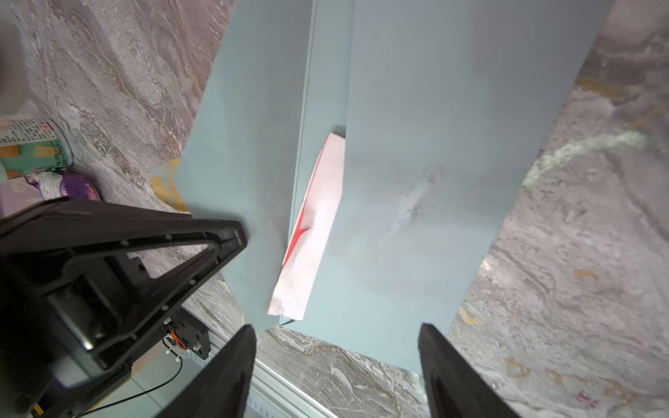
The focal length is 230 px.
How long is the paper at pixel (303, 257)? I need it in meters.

approximately 0.13 meters

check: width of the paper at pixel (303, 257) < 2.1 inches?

yes

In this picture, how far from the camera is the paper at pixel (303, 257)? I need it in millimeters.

approximately 163 millimeters

